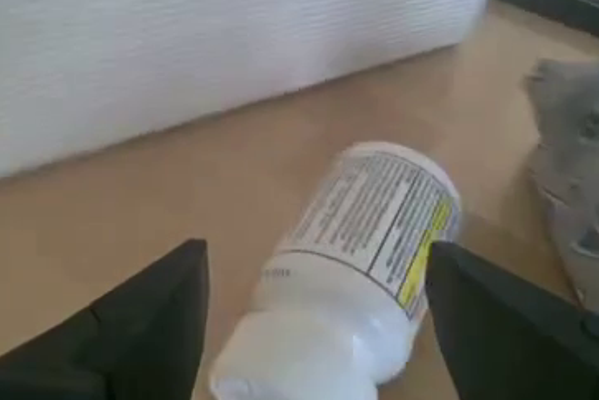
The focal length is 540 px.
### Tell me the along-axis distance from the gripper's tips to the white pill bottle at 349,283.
1.0 in

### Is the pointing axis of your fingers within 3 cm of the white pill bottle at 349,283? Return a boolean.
True

